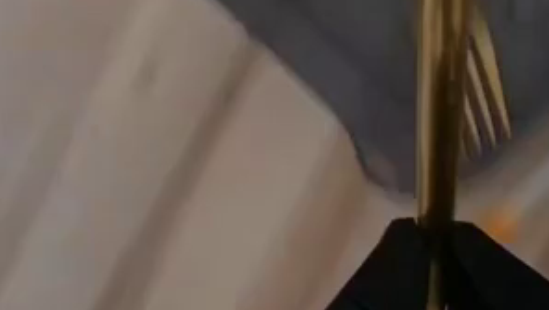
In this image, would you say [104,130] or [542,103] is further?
[104,130]

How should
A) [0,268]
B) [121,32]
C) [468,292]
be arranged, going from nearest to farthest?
[468,292], [121,32], [0,268]

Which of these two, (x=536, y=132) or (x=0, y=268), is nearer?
(x=536, y=132)

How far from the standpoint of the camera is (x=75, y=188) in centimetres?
29.1

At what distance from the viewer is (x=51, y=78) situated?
0.968 feet

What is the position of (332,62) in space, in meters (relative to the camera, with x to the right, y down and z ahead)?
(0.024, -0.037, 0.239)

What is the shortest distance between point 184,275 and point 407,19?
14.2 cm

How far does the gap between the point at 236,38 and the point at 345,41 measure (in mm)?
48

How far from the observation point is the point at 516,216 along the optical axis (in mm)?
208

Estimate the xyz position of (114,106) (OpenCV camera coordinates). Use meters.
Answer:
(-0.068, -0.021, 0.281)

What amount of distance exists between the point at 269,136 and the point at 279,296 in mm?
65

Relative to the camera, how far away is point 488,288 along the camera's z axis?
7.5 cm

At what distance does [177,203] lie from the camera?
26.9 cm

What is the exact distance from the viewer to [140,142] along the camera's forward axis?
276 mm

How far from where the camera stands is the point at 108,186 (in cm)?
28.3

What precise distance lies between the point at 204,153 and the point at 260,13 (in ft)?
0.206

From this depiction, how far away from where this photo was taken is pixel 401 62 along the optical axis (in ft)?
0.742
